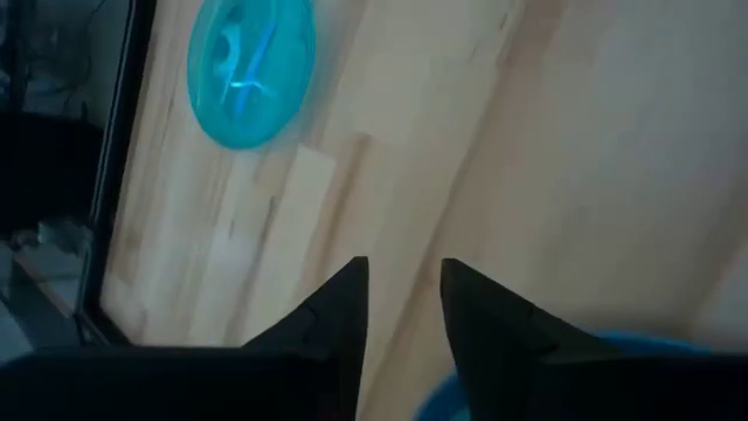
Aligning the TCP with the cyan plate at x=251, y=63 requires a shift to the left.
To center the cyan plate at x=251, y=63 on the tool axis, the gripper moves 120 mm to the left and 67 mm up.
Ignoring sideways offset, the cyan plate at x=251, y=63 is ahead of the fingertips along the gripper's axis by 255 mm.
